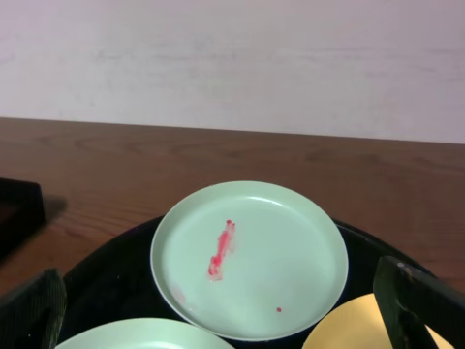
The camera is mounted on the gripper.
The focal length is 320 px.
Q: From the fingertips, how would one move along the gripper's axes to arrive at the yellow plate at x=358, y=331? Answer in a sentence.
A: The displacement from the fingertips to the yellow plate at x=358, y=331 in the end-effector frame is 0.115 m right, 0.142 m down and 0.099 m forward.
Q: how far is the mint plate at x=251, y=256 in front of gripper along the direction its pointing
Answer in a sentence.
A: Projected onto the approach axis, the distance from the fingertips to the mint plate at x=251, y=256 comes to 0.181 m.
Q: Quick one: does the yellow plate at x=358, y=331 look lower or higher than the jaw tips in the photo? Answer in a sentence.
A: In the photo, the yellow plate at x=358, y=331 appears lower than the jaw tips.
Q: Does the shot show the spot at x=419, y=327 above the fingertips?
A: No.
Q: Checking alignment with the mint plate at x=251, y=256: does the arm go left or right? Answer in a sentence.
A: To grasp the mint plate at x=251, y=256, the jaws have to slide right.
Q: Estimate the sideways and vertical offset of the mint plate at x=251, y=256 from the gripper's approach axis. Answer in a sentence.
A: In gripper coordinates, pointing the fingers straight at the mint plate at x=251, y=256 calls for a shift of 0.040 m right and 0.135 m down.
